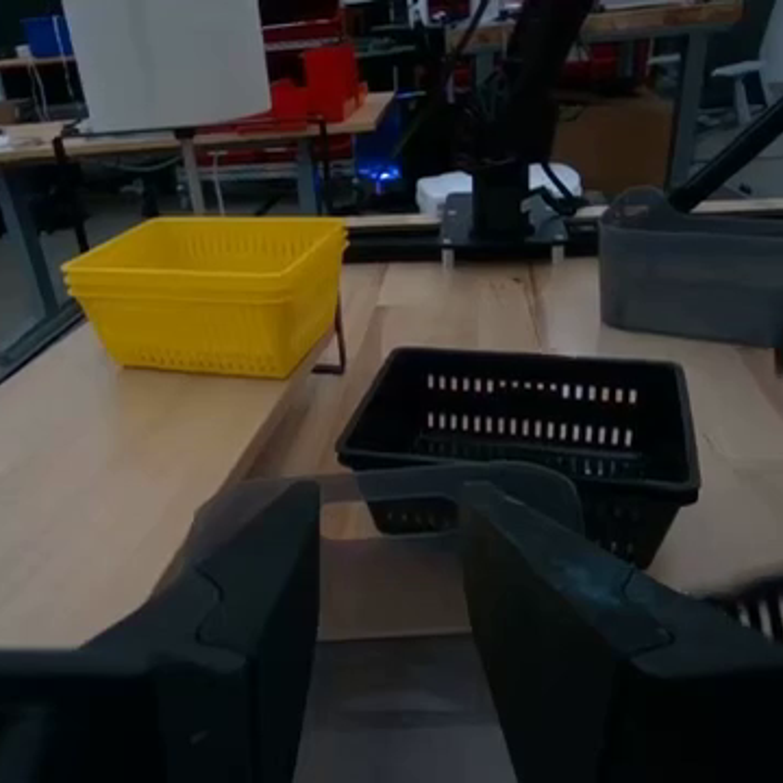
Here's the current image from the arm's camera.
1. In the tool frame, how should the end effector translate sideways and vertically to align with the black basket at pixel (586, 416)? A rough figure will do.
right 5 inches, down 4 inches
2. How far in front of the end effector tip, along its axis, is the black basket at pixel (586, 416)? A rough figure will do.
11 inches
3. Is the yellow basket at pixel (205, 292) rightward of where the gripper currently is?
no
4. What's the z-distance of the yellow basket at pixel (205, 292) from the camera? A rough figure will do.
16 inches
